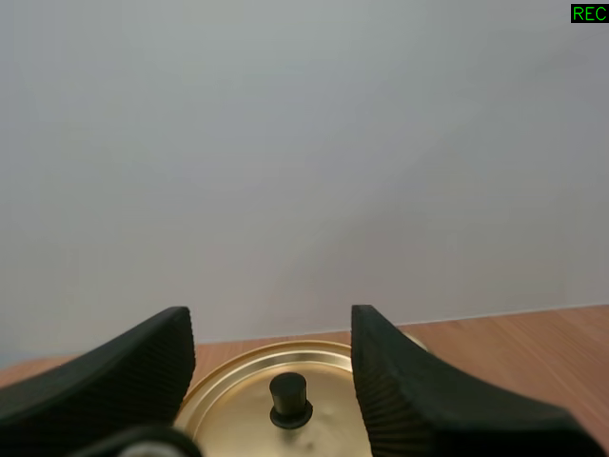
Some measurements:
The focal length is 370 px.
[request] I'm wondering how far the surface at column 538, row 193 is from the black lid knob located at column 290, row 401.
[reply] 0.366 m.
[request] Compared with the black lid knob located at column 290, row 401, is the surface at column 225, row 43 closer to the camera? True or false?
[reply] False.
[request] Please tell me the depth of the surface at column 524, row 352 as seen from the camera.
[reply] 0.378 m.
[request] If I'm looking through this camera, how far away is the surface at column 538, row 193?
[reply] 0.421 m.
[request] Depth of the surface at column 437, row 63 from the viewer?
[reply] 0.368 m.
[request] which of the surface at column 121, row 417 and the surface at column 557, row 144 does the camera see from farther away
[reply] The surface at column 557, row 144.
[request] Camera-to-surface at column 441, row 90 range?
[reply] 0.377 m.
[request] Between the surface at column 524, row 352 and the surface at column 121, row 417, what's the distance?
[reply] 0.407 m.
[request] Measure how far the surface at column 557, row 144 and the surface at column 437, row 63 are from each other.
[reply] 0.166 m.
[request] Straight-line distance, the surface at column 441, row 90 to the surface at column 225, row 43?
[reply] 0.218 m.
